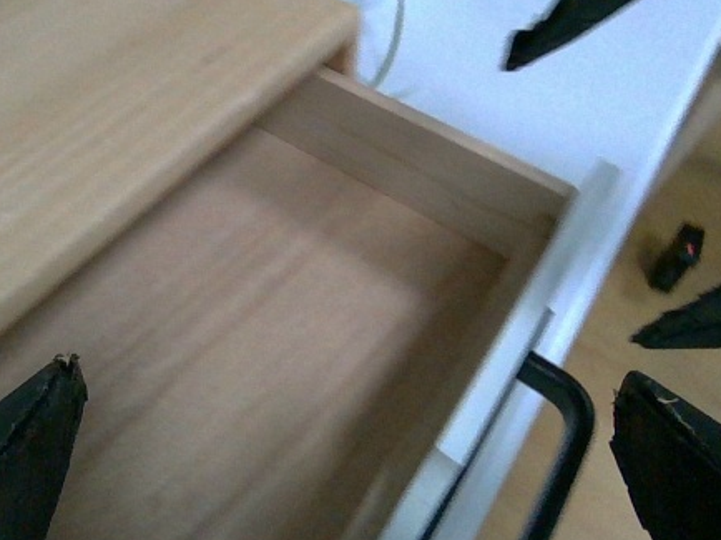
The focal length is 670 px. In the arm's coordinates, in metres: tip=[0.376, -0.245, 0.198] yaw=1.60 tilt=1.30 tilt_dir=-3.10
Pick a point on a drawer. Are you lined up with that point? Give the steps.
Drawer: pixel (283, 331)
Where the gripper would land, going straight down: (317, 530)
Offset right in the picture ≈ -0.007 m
Offset up in the picture ≈ 0.113 m
Picture right, in the arm's axes = (cos(yaw), sin(yaw)) = (cos(1.60), sin(1.60)) = (-0.029, 1.000)
Picture up, in the arm's axes = (-sin(yaw), cos(yaw)) = (-1.000, -0.029)
Move = offset right * picture right + offset up * picture up = -0.007 * (-0.029, 1.000) + 0.113 * (-1.000, -0.029) = (-0.113, -0.010) m
New position = tip + move = (0.376, -0.245) + (-0.113, -0.010) = (0.263, -0.255) m
Length of the move = sqrt((-0.113)^2 + (-0.010)^2) = 0.113 m
Lined up (within 0.02 m)? 0.113 >= 0.02, so no
